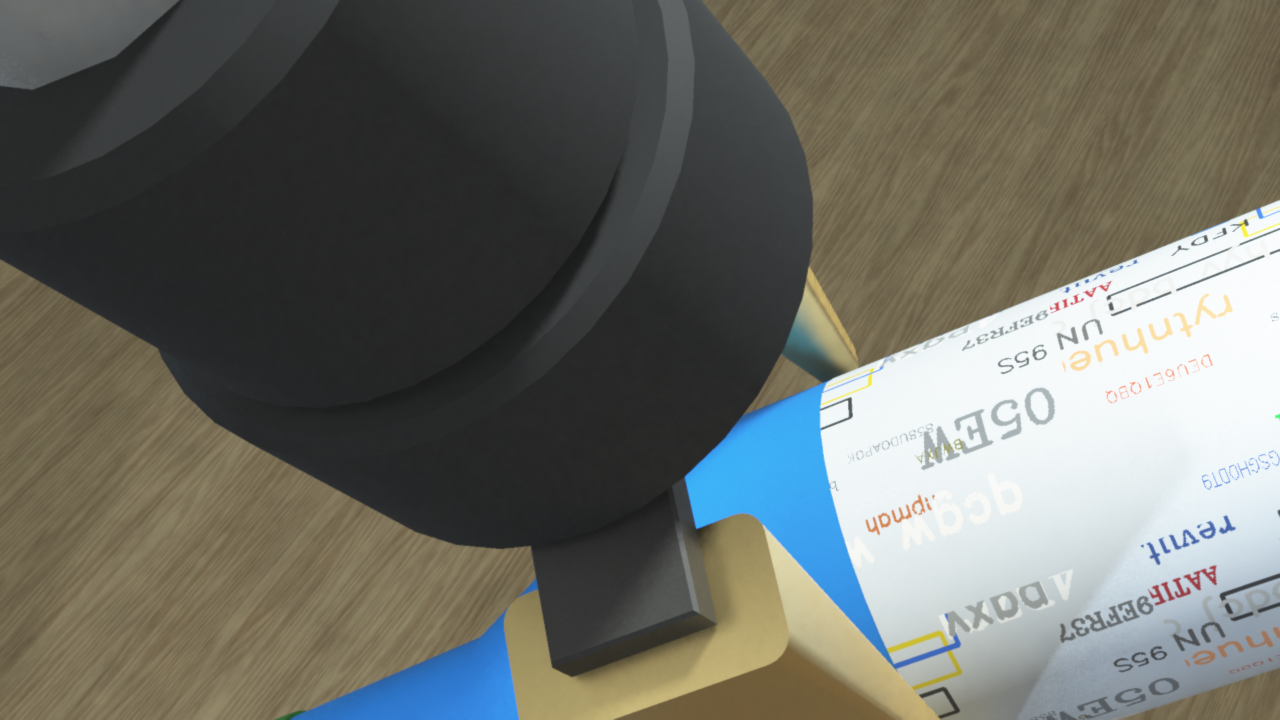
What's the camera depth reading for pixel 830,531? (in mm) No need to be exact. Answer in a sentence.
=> I'd estimate 332 mm.
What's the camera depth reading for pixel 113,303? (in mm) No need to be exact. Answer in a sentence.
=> I'd estimate 184 mm.
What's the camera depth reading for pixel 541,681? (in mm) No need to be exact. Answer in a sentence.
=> I'd estimate 236 mm.
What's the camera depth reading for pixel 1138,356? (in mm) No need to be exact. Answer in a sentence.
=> I'd estimate 319 mm.
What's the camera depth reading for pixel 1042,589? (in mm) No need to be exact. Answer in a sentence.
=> I'd estimate 319 mm.
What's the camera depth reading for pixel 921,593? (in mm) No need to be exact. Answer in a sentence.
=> I'd estimate 325 mm.
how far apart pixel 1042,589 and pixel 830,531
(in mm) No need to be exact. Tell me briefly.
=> About 37 mm.
